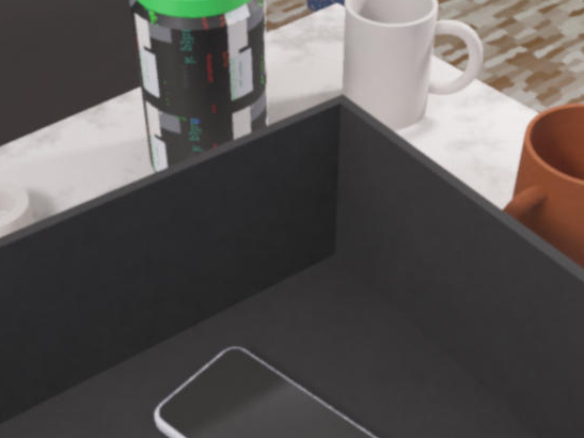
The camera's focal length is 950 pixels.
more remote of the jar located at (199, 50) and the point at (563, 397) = The jar located at (199, 50)
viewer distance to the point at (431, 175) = 49 centimeters
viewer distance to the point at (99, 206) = 47 centimeters
